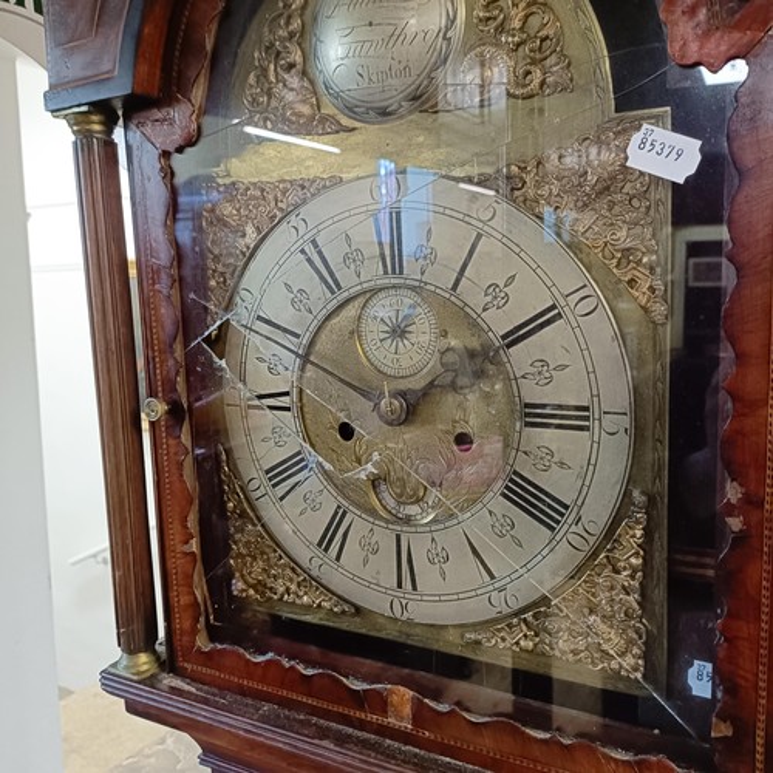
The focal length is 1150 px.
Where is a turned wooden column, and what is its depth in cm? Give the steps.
Location: (118, 384)
Edge pixels: (95, 105), (141, 676)
Size in pixels = √((141 − 95)² + (676 − 105)²) = 573 px
Actual size ≈ 39.0 cm
Distance = focal length × actual size / size in pixels = 1150 × 39.0 / 573 = 78.3 cm
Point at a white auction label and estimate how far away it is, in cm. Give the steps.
Location: (664, 153)
Edge pixels: (628, 144), (699, 163)
Size in pixels = √((699 − 628)² + (163 − 144)²) = 73 px
Actual size ≈ 4.0 cm
Distance = focal length × actual size / size in pixels = 1150 × 4.0 / 73 = 63.0 cm
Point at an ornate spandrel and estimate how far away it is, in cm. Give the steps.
Location: (600, 206)
Edge pixels: (549, 150), (667, 319)
Size in pixels = √((667 − 549)² + (319 − 150)²) = 206 px
Actual size ≈ 11.4 cm
Distance = focal length × actual size / size in pixels = 1150 × 11.4 / 206 = 63.6 cm
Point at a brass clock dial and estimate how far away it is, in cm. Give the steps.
Location: (429, 401)
Edge pixels: (333, 190), (521, 608)
Size in pixels = √((521 − 333)² + (608 − 190)²) = 458 px
Actual size ≈ 27.7 cm
Distance = focal length × actual size / size in pixels = 1150 × 27.7 / 458 = 69.6 cm
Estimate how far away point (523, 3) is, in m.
0.646
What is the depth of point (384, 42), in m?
0.680
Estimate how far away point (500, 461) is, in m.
0.681
